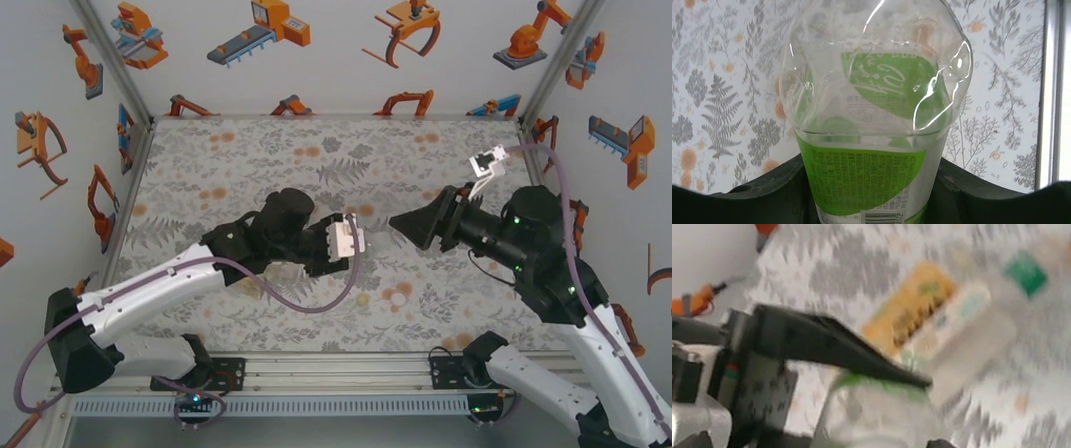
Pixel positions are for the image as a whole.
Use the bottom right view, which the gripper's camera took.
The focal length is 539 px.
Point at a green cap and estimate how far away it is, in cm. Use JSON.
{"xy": [1023, 271], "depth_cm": 50.4}
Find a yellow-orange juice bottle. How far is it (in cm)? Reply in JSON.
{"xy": [911, 305], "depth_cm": 55.6}
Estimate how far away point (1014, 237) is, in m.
0.577
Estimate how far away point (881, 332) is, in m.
0.566
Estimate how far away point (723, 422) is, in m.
0.200
